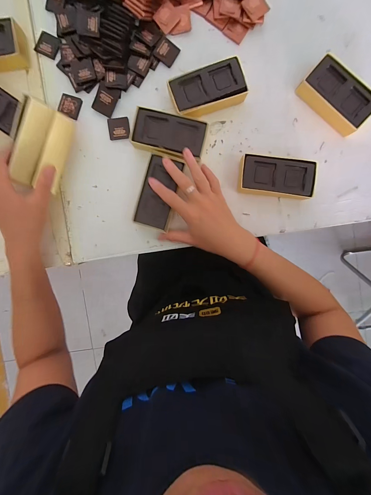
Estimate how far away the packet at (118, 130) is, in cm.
37.3
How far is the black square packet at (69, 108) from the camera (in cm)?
37.1
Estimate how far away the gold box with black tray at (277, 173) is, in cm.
36.5
